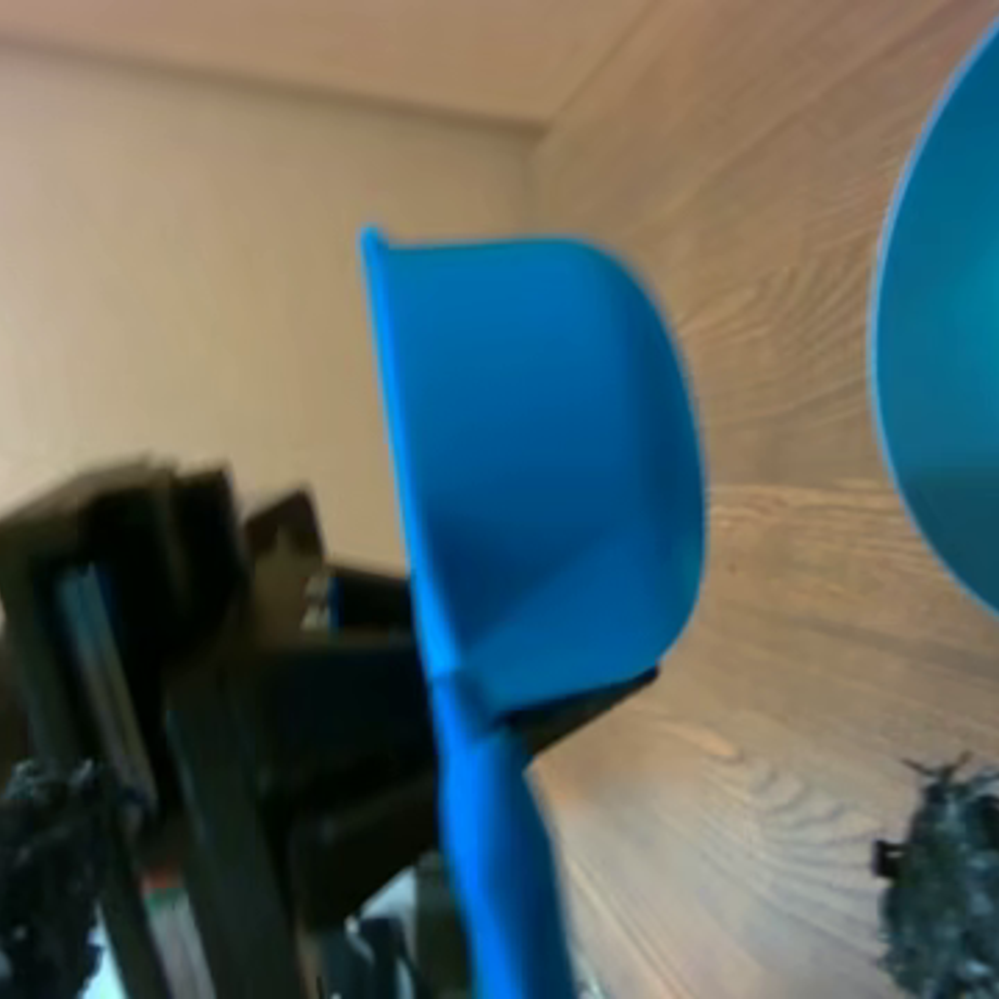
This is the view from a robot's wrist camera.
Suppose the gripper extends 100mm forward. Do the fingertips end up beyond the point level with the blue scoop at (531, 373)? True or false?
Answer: True
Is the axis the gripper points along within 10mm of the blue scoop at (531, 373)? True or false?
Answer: False
